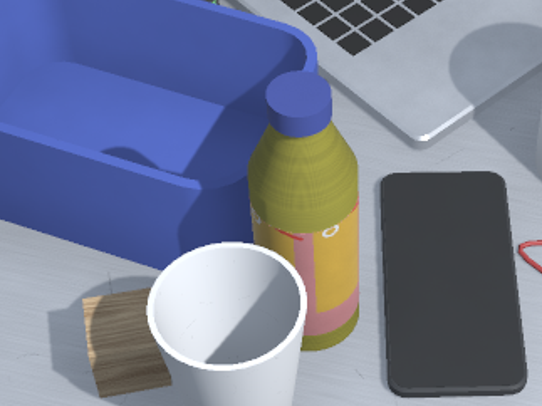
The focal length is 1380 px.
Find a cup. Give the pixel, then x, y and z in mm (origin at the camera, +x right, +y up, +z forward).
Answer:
[225, 327], at (-23, -64, 718)

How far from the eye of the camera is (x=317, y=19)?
0.897 meters

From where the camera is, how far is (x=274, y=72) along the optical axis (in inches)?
32.34

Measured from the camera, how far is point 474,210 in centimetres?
79.2

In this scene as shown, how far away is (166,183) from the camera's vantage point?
72.2 centimetres

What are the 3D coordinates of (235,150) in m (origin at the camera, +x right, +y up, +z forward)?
(-0.021, 0.032, 0.840)

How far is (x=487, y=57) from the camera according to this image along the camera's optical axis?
34.19 inches

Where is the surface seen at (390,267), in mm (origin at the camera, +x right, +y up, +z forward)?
(66, -36, 769)

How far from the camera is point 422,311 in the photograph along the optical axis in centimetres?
74.8

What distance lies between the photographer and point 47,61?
894mm

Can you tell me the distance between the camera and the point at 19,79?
0.884m

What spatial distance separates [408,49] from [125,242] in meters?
0.227
